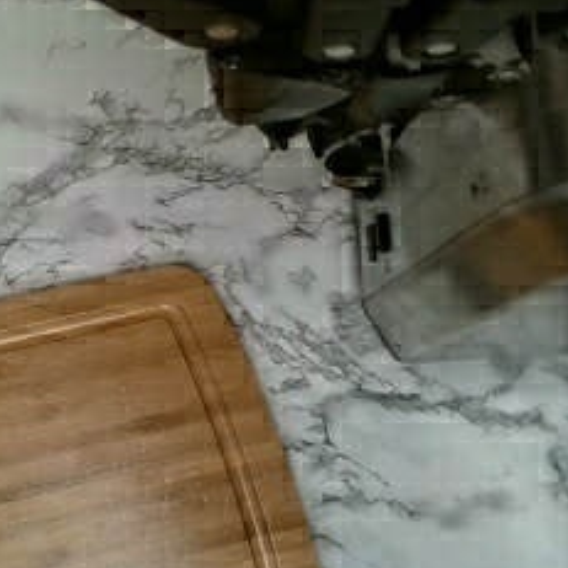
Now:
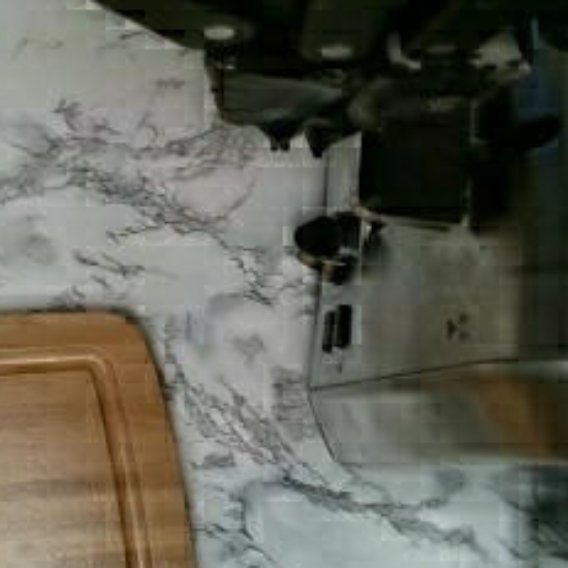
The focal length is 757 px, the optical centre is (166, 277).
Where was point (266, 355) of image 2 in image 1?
[319, 283]
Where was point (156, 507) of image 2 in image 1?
[246, 428]
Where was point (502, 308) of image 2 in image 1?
[513, 156]
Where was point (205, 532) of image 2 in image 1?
[294, 448]
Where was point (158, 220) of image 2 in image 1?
[199, 180]
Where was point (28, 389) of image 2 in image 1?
[114, 342]
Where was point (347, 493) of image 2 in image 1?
[418, 394]
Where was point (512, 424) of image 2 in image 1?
[540, 251]
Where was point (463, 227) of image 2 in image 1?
[467, 103]
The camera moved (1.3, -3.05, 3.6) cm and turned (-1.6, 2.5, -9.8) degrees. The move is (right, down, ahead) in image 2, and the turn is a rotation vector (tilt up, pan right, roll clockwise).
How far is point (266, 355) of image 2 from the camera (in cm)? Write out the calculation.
Same point in image 1: (319, 283)
Lens distortion: small
Without the rotation = (319, 283) rotated by (1.6, -2.5, 9.8) degrees = (284, 285)
Disparity in y = 285 − 355 = -70 px
Pixels from centre = 285 − 277 = 8 px
Depth = (focal length × move down − pixels from centre × move ahead) / disparity = (757 × (-3.05) − 8 × 3.6) / (-70) = (-2308.85 − 28.8) / (-70) = -2337.65 / (-70) = 33.4 cm
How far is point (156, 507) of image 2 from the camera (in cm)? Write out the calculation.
Same point in image 1: (246, 428)
Lens distortion: small
Without the rotation = (246, 428) rotated by (1.6, -2.5, 9.8) degrees = (188, 414)
Disparity in y = 414 − 507 = -93 px
Pixels from centre = 414 − 277 = 137 px
Depth = (focal length × move down − pixels from centre × move ahead) / disparity = (757 × (-3.05) − 137 × 3.6) / (-93) = (-2308.85 − 493.2) / (-93) = -2802.05 / (-93) = 30.1 cm
